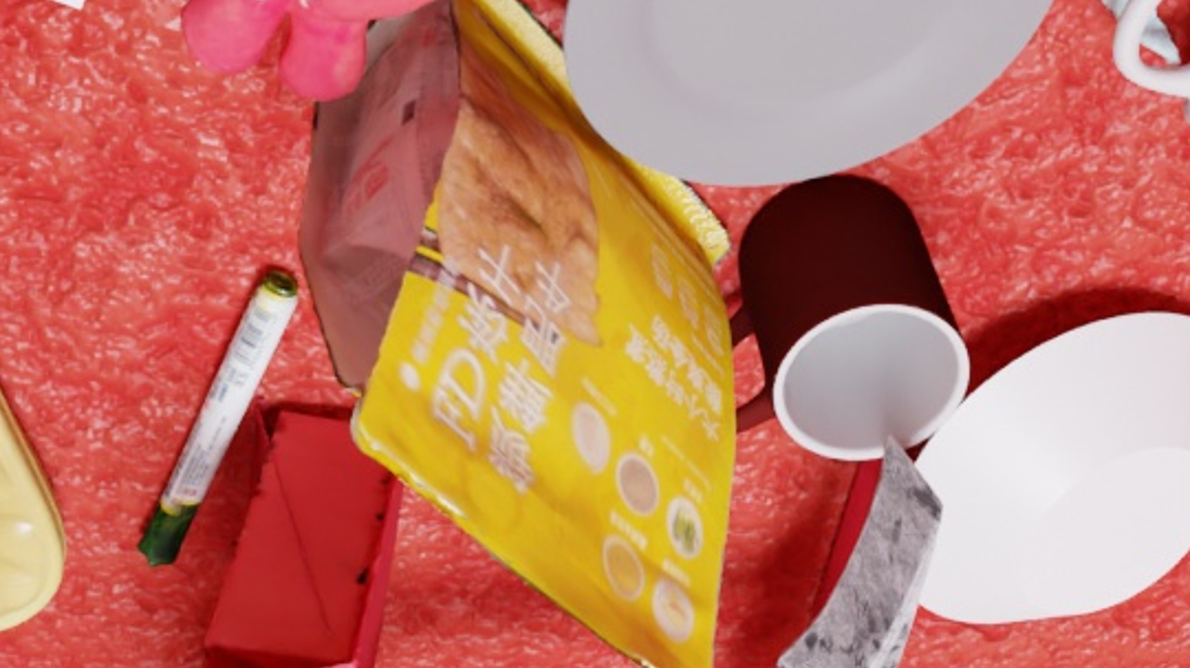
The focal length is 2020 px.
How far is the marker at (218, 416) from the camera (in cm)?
77.9
